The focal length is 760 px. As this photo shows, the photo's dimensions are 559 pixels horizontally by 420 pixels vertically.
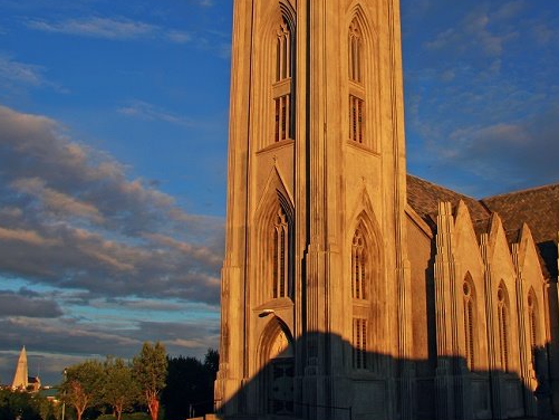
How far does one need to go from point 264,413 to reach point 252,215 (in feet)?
41.0

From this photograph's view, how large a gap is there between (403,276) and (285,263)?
8.06 metres

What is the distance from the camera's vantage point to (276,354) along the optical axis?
159 feet

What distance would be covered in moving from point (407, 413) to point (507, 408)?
28.3 ft

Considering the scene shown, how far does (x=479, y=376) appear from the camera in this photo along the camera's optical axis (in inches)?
1960

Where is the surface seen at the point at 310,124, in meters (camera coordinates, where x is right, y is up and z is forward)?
(1.98, 5.42, 47.66)

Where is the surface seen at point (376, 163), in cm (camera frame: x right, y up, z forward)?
(667, 319, 5172)

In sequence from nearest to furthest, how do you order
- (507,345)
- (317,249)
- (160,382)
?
(317,249) < (507,345) < (160,382)

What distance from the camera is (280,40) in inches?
2073

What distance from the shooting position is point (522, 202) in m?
68.1

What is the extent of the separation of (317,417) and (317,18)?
24.7m

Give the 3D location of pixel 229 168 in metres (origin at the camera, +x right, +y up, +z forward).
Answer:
(-3.49, 2.93, 52.59)

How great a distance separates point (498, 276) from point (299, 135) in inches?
701

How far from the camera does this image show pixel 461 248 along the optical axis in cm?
5044

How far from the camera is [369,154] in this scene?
2014 inches

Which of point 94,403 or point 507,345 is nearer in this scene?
point 507,345

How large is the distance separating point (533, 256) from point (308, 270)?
23.5m

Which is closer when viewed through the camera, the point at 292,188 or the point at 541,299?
the point at 292,188

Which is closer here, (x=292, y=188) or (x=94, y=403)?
(x=292, y=188)

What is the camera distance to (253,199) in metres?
50.3

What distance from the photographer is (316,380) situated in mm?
43084

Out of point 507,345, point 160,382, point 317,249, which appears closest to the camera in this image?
point 317,249

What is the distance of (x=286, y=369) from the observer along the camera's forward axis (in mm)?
47324
